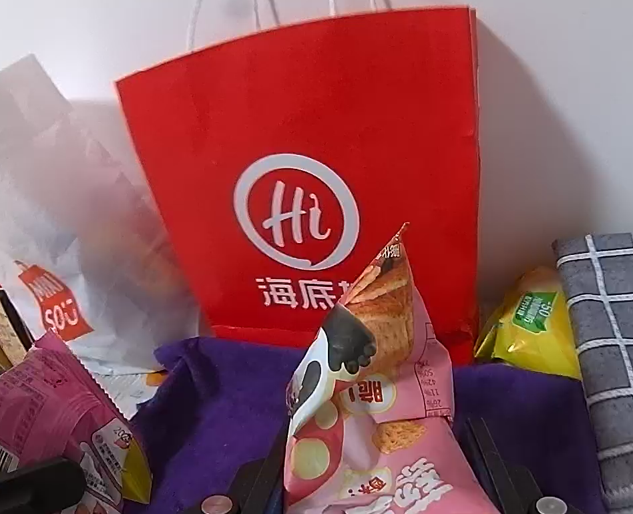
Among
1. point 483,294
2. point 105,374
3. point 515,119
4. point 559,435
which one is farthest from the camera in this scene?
point 105,374

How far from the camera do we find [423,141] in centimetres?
21.0

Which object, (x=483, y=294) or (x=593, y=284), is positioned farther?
(x=483, y=294)

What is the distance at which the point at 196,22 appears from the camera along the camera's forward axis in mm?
305

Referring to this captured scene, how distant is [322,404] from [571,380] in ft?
0.775

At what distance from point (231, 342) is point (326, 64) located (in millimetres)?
242

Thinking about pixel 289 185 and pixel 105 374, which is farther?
pixel 105 374

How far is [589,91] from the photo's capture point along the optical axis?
248 millimetres

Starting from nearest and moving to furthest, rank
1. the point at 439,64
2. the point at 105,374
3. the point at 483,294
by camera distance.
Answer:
the point at 439,64 → the point at 483,294 → the point at 105,374

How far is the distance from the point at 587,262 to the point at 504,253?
8.1 centimetres

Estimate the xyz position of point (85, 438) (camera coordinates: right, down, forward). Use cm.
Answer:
(-8.7, 6.0, 12.1)

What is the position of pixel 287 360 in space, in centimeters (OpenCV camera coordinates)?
(-2.5, 8.3, 32.8)

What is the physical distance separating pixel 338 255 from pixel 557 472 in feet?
0.657

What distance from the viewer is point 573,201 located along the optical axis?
298 millimetres

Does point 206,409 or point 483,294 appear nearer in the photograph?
point 206,409

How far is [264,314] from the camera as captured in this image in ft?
1.073

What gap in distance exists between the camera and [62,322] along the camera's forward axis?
35.3 cm

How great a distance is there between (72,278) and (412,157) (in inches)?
11.36

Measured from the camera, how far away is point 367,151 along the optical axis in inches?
8.74

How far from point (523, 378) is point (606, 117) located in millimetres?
219

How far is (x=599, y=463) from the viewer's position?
0.186m

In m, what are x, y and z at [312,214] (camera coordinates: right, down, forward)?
(-0.003, -0.026, 0.254)

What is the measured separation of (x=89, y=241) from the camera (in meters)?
0.303
